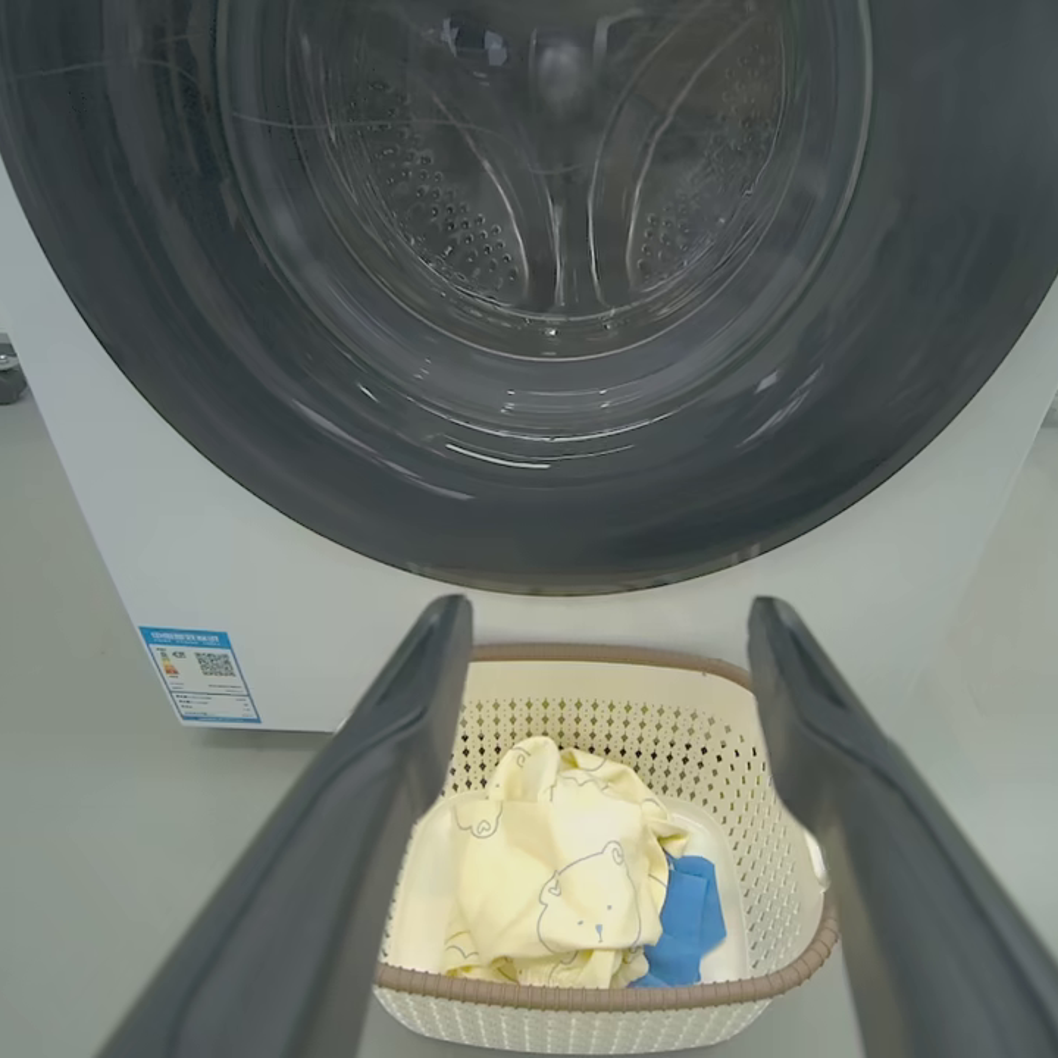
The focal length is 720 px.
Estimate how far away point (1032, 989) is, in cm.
5.4
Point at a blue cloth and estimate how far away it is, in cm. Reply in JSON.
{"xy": [688, 916], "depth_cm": 46.9}
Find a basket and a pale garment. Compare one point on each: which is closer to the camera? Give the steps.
Basket: at (648, 707), depth: about 53.5 cm
Pale garment: at (570, 832), depth: about 42.6 cm
Depths: 42.6 < 53.5
Closer: pale garment
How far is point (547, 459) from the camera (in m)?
0.407
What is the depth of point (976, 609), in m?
0.799
